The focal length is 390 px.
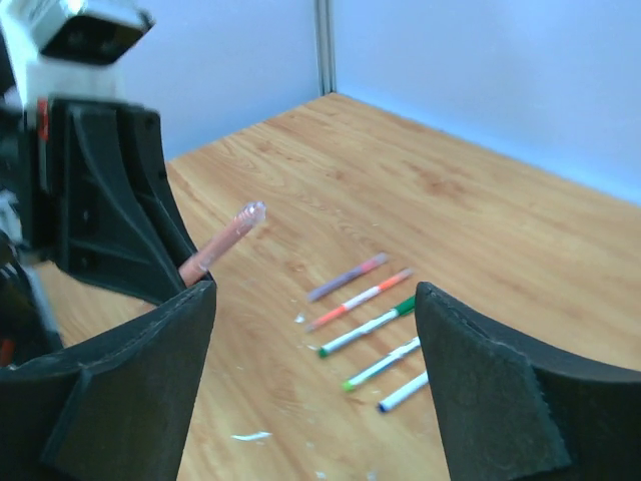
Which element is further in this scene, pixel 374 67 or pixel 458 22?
pixel 374 67

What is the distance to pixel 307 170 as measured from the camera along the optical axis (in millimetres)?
694

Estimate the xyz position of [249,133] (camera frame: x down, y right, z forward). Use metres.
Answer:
(-0.220, -0.143, 0.822)

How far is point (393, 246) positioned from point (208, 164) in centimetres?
39.9

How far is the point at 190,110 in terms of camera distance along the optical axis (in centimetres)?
80.2

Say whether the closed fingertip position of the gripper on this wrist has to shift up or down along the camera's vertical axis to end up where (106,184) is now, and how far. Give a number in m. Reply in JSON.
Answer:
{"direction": "up", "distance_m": 0.048}

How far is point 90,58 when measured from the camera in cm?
20.6

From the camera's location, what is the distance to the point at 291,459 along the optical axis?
0.34 metres

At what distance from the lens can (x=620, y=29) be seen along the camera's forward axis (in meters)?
0.50

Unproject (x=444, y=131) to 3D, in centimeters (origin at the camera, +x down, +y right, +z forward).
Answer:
(-20.9, 24.9, 76.5)

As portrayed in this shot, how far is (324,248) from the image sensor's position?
540 mm

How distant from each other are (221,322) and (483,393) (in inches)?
15.88

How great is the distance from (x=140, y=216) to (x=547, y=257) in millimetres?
482

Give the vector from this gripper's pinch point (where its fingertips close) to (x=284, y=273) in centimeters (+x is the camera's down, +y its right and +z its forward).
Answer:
(2.6, -3.6, 36.1)

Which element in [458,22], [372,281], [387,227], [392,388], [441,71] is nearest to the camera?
[392,388]

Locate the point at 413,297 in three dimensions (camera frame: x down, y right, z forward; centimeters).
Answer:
(6.8, 11.1, 45.2)

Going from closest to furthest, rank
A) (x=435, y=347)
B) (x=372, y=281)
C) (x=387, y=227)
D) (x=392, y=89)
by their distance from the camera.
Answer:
(x=435, y=347)
(x=372, y=281)
(x=387, y=227)
(x=392, y=89)

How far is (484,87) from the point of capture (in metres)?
0.68

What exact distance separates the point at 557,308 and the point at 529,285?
0.130 ft

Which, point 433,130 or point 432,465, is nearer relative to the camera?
point 432,465

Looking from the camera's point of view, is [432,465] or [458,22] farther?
[458,22]

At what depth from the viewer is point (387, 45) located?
2.633 feet

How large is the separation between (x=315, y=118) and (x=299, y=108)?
2.66 inches

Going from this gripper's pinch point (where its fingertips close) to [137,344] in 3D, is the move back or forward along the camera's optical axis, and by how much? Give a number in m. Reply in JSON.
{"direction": "back", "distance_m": 0.061}

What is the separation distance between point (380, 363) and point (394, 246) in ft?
0.61

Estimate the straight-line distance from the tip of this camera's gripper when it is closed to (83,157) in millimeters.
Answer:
146

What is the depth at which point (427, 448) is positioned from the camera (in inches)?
13.29
